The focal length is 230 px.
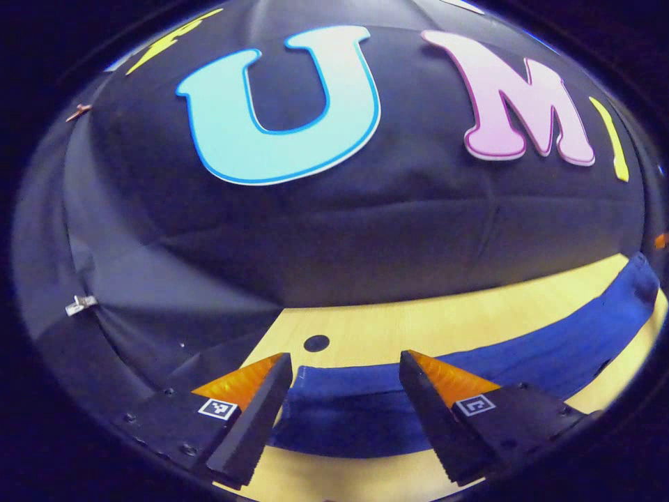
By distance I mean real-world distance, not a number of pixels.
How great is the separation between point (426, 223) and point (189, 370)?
26.60 inches

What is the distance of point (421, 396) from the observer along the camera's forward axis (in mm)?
86

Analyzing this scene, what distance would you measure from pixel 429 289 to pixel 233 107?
1.740 ft

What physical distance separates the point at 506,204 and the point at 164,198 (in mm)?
648

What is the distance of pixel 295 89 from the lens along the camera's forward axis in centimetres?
24.2

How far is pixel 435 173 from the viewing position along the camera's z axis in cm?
28.6

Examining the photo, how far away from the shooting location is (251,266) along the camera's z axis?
0.44 m

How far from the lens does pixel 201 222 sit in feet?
1.22

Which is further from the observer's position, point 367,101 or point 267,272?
point 267,272

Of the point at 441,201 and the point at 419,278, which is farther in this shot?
the point at 419,278

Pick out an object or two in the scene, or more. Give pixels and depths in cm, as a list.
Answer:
- pale wooden table (428, 324): 38.0 cm
- jeans (511, 348): 24.6 cm

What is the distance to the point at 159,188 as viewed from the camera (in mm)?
337

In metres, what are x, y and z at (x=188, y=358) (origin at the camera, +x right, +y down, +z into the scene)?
(-0.407, 0.332, 0.449)

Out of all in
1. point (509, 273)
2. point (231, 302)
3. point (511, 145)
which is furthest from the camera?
point (231, 302)

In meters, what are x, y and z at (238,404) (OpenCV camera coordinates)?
(-0.046, 0.080, 0.073)

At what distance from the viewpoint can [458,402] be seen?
0.07 metres

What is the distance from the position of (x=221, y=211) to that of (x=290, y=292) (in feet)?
0.79

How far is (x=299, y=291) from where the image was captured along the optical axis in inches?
18.41
